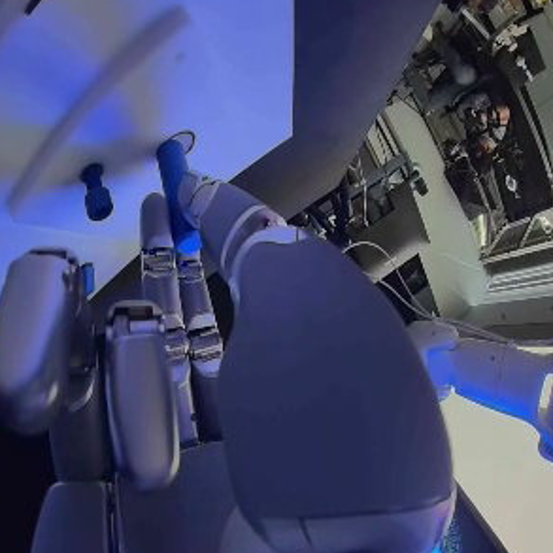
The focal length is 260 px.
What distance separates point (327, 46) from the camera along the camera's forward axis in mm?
143

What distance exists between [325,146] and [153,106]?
262 mm

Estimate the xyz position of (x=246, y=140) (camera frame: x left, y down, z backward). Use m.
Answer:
(0.022, -0.085, -0.187)

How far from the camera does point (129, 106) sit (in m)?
0.087

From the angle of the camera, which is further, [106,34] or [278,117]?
[278,117]

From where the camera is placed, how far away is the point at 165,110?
0.341 feet

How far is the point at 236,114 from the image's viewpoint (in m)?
0.149

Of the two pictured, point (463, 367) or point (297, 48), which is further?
point (463, 367)

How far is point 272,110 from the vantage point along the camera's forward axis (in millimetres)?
173

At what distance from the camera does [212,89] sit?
116mm

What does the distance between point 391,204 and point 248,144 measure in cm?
132.8

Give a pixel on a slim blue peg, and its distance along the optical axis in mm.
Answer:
(172, 185), 123 mm

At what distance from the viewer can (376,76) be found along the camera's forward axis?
0.217m

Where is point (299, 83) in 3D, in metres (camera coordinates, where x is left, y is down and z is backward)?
(-0.019, -0.110, -0.164)

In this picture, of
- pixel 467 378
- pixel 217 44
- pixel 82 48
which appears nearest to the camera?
pixel 82 48

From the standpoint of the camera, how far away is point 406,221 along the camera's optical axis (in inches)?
51.19

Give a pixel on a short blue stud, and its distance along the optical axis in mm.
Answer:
[95,189], 96 mm

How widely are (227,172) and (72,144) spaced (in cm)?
14.1

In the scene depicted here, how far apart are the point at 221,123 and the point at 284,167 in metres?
0.159
